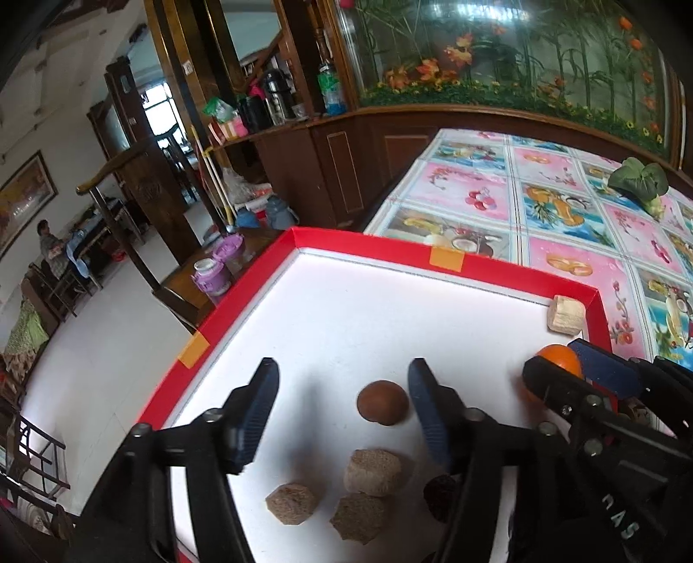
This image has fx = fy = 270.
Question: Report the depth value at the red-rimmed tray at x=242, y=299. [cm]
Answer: 19.7

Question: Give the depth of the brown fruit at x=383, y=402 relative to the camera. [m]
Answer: 0.120

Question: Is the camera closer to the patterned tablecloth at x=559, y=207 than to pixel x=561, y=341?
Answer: no

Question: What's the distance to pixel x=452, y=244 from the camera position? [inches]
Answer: 9.2

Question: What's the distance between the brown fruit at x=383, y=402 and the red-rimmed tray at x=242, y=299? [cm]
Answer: 13.3

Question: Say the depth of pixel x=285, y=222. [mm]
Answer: 1514

